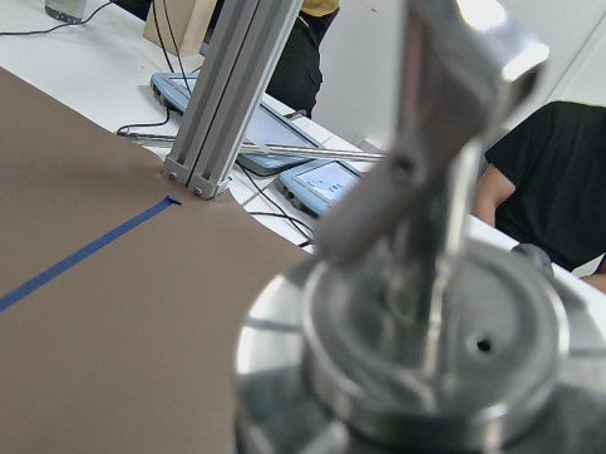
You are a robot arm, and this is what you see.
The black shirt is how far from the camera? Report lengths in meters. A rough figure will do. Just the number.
1.45
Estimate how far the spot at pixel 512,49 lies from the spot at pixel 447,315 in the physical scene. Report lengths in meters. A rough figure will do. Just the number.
0.07
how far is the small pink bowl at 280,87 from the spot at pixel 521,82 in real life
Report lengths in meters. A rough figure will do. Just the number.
small pink bowl not visible
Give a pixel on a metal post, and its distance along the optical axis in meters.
245,73, 0.58 m
